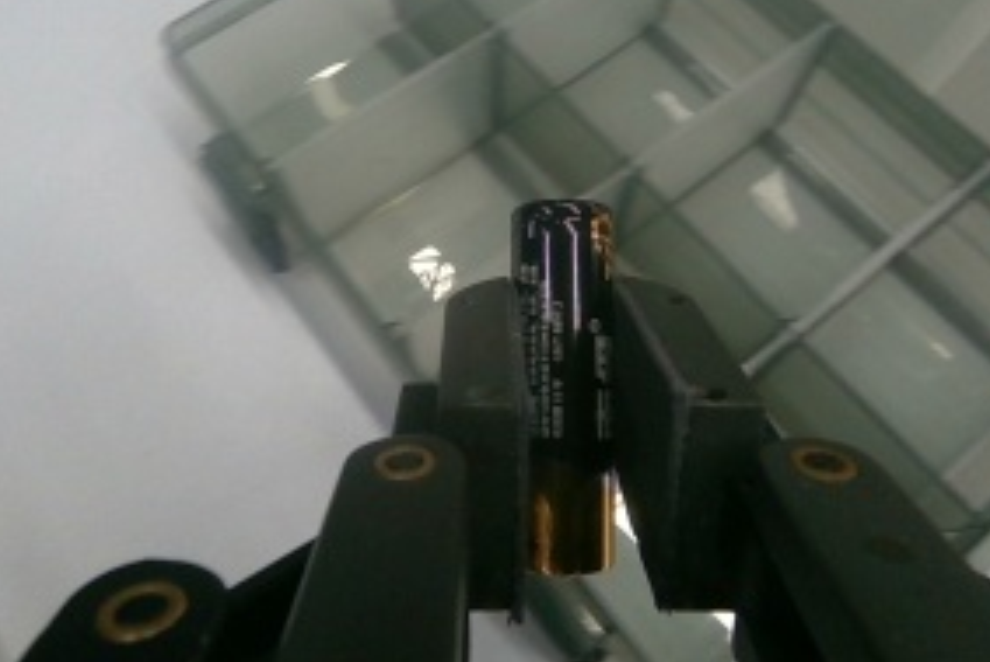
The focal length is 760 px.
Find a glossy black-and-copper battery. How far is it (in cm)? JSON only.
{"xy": [561, 229], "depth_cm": 9.4}
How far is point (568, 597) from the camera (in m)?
0.140
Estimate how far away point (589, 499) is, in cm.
8.9
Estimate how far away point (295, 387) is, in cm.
19.1
